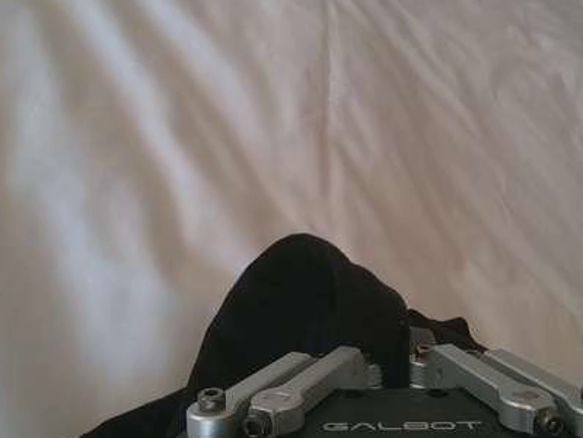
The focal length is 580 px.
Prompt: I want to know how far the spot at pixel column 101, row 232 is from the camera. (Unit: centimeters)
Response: Roughly 25.4 cm from the viewpoint.

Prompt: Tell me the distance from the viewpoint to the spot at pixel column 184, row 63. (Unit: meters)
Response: It's 0.369 m away.

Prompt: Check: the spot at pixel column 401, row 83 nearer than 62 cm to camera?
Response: yes

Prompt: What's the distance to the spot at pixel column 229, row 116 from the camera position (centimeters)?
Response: About 35.7 cm from the camera.

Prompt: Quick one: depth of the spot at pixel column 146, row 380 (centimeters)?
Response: Maybe 22.3 cm.

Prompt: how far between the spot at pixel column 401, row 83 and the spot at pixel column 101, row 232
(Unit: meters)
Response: Around 0.323 m, point to point.

